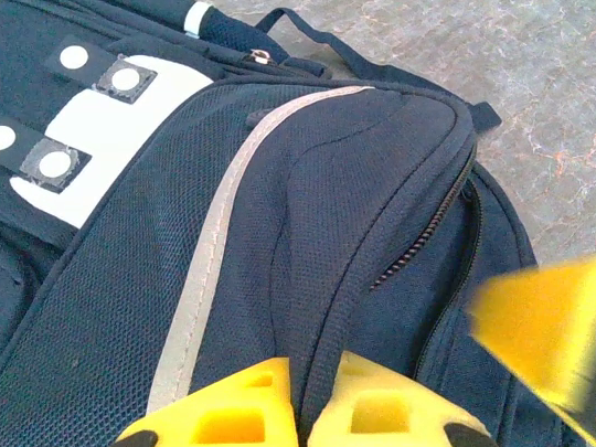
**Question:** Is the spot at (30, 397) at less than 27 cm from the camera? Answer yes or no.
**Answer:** Yes

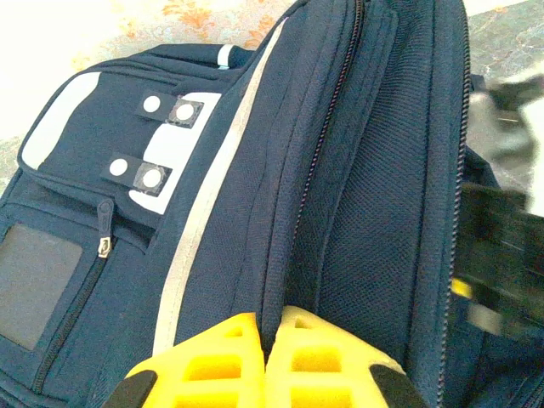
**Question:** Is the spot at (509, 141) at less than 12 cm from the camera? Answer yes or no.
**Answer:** No

